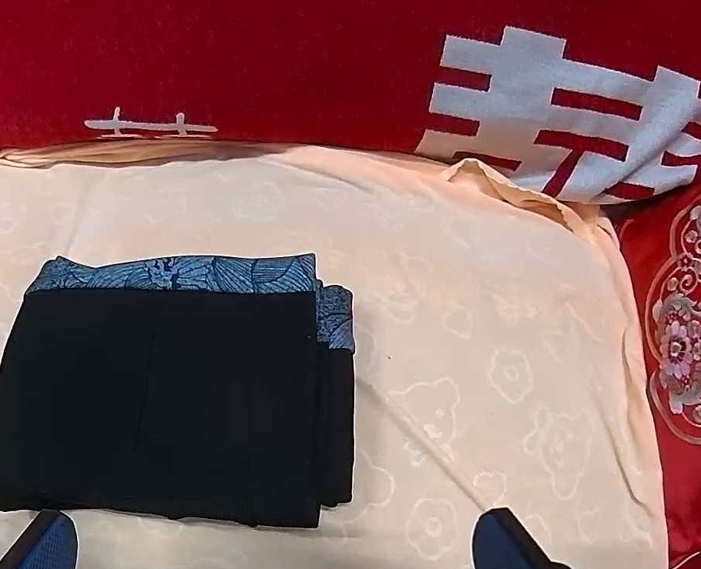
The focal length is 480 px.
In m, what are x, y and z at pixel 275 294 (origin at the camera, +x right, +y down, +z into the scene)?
(-0.053, 0.007, 0.339)

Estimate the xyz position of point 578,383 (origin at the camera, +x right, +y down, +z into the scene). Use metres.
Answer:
(0.225, 0.084, 0.421)

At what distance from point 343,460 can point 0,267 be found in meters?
0.43

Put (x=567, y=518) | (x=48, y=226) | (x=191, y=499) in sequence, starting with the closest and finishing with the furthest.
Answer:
(x=191, y=499) < (x=567, y=518) < (x=48, y=226)

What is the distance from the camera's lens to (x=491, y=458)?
37.4cm

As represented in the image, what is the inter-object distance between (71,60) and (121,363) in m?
0.34

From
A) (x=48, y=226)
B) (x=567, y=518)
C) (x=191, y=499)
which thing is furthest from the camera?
(x=48, y=226)

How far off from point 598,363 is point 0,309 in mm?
624

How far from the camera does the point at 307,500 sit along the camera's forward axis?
0.926 ft

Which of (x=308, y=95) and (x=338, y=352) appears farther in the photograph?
(x=308, y=95)

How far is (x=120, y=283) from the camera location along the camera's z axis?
0.34 meters

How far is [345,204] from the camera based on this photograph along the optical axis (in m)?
0.49

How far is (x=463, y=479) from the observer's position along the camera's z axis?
0.36 m

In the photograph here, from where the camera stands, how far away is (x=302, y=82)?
1.437ft

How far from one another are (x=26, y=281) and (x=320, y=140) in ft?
1.15

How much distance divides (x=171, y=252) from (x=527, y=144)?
38.4cm

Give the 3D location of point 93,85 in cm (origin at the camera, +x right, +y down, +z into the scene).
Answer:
(-25.8, -22.7, 42.5)

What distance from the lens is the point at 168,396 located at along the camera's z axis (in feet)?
1.00

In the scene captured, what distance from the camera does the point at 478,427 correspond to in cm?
38.6

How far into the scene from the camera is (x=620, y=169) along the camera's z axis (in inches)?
18.14

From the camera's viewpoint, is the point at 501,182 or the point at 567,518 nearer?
the point at 567,518

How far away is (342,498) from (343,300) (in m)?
0.15

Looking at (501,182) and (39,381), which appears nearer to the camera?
(39,381)
